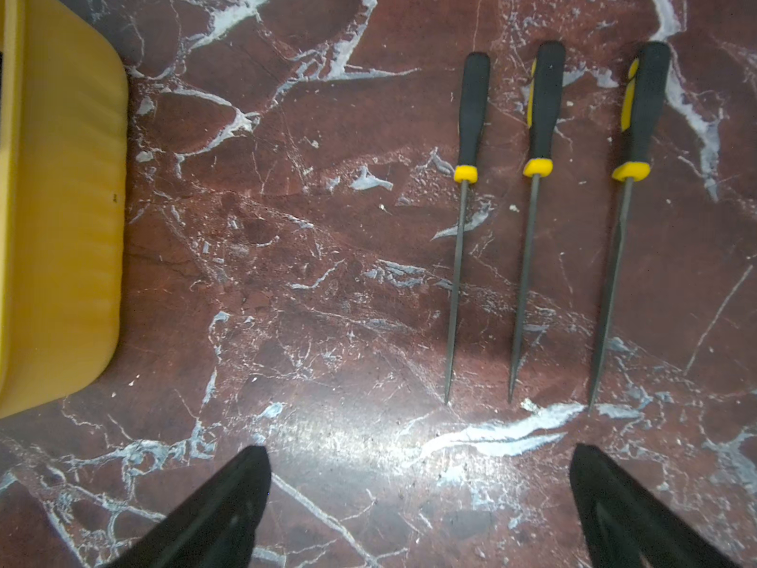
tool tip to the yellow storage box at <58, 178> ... 0.228 meters.
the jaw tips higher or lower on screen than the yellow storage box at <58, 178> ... Lower.
